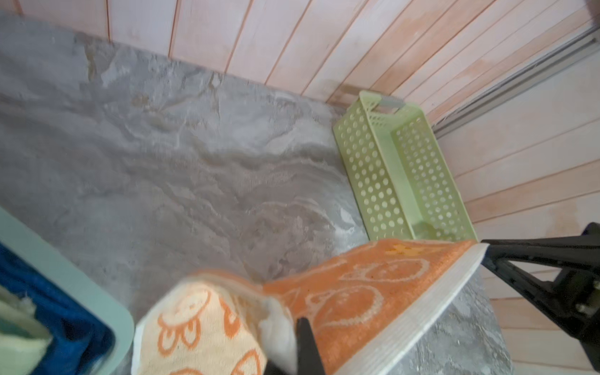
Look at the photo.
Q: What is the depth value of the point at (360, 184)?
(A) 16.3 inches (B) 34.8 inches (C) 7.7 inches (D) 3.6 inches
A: (A)
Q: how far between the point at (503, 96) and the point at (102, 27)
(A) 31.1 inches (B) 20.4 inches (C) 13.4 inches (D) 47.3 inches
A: (A)
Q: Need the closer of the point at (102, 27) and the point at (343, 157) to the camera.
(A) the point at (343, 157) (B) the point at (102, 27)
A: (B)
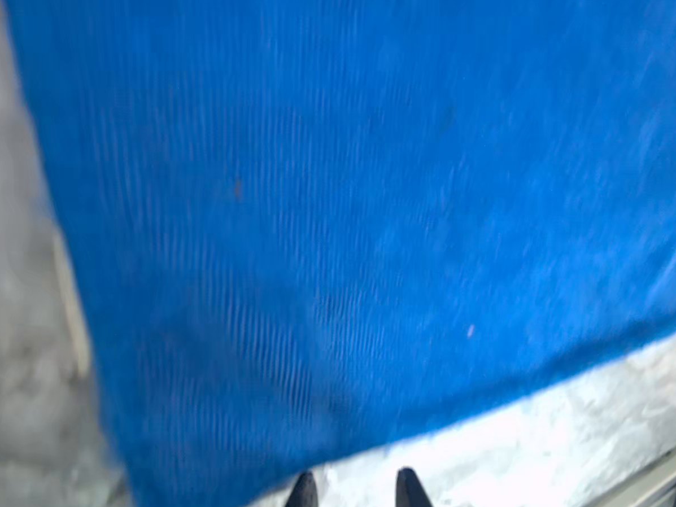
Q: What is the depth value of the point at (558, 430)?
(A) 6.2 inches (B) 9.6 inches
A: (A)
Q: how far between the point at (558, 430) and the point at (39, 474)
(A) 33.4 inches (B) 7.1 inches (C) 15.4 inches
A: (B)
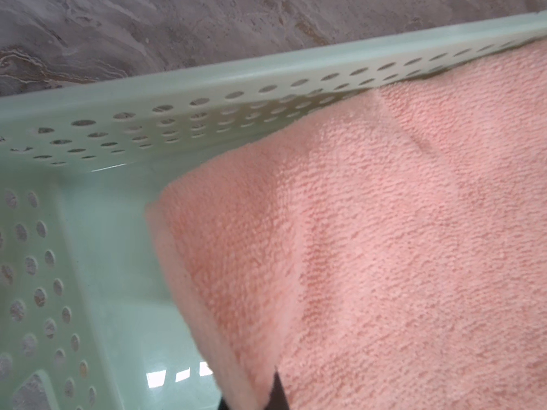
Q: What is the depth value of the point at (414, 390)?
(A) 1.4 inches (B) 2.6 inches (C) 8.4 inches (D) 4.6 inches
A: (D)
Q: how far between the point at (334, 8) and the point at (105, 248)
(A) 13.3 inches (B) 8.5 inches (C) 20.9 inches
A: (B)
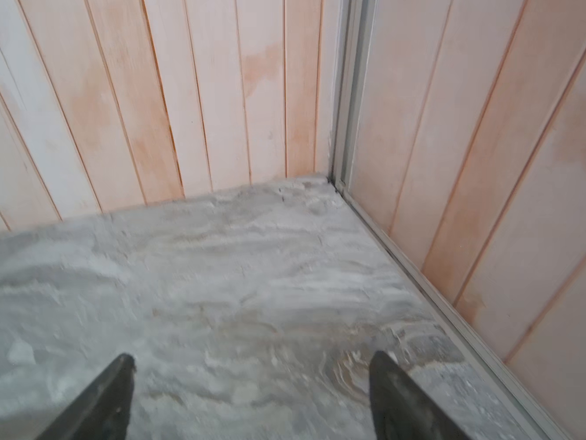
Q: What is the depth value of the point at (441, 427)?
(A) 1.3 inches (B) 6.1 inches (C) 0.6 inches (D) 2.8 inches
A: (D)
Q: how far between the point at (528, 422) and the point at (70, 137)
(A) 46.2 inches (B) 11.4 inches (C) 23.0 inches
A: (C)
